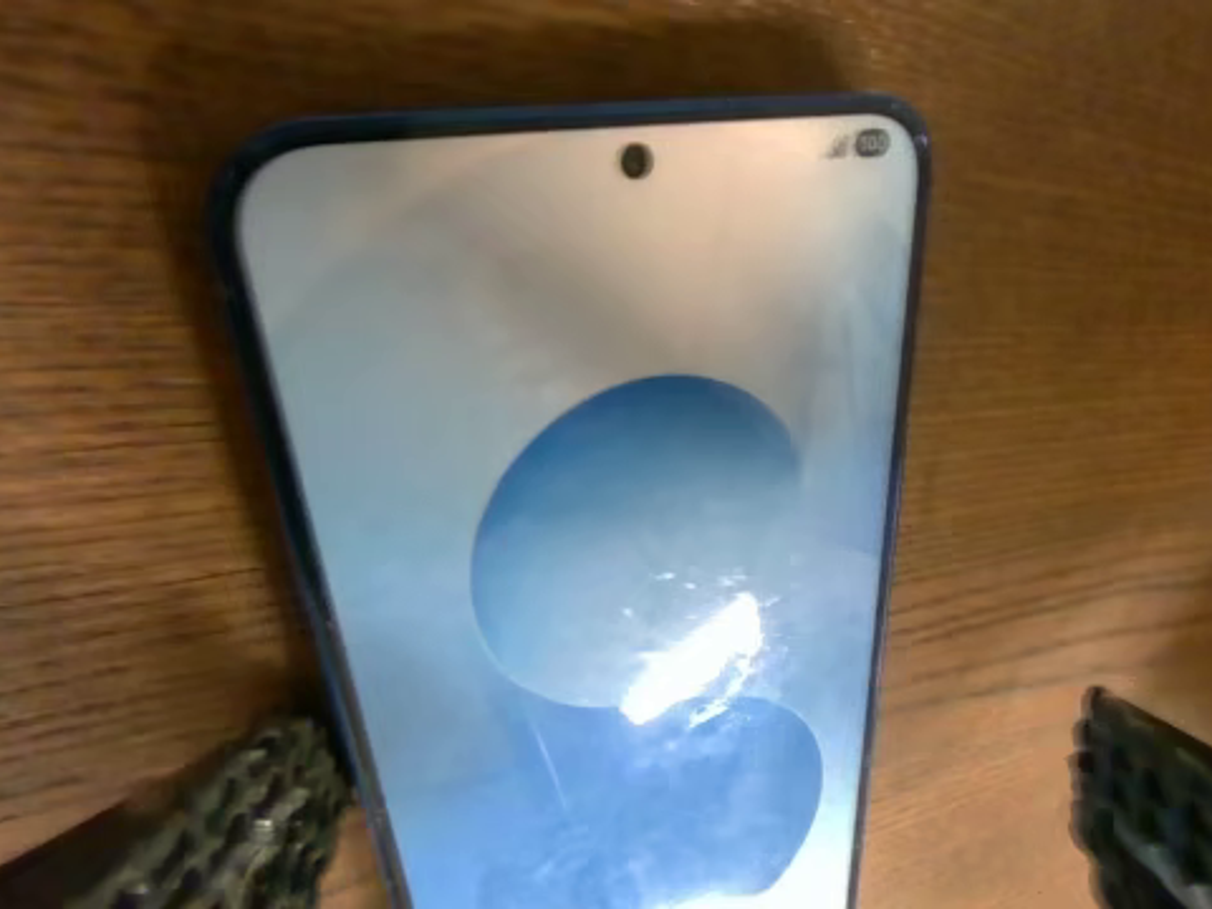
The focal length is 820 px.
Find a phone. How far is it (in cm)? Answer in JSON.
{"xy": [571, 306], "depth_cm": 8.0}
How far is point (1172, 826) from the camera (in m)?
0.078
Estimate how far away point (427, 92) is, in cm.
7.7
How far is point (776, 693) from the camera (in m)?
0.113
